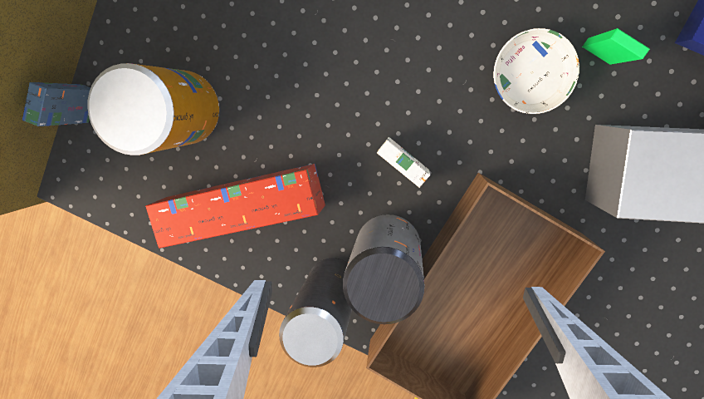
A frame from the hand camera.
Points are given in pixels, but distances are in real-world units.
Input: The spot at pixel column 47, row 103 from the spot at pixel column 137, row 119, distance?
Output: 0.117 m
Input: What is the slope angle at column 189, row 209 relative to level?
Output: 0°
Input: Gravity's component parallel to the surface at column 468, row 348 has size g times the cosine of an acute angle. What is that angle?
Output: 90°
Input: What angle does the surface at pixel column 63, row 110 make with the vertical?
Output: 0°
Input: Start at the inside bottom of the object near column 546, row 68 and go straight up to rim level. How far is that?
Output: 0.017 m
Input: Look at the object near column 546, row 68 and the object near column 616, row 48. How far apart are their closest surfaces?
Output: 0.013 m
